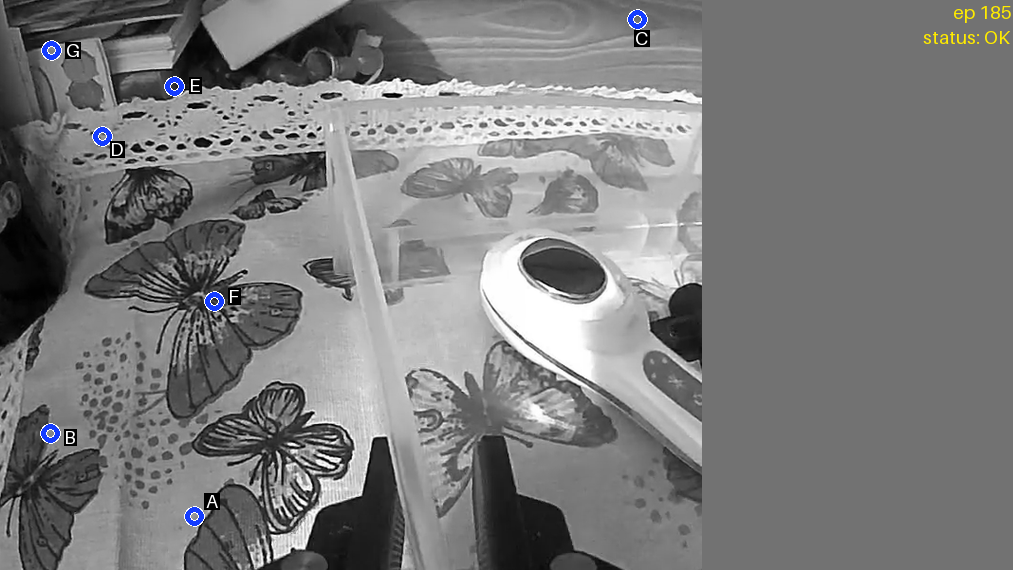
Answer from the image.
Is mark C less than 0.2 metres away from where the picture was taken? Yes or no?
No
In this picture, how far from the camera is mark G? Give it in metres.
0.224 metres
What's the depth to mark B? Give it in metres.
0.194 metres
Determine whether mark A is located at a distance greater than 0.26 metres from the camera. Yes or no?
No
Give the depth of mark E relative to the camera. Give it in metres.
0.261 metres
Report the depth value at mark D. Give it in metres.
0.257 metres
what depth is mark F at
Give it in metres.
0.232 metres
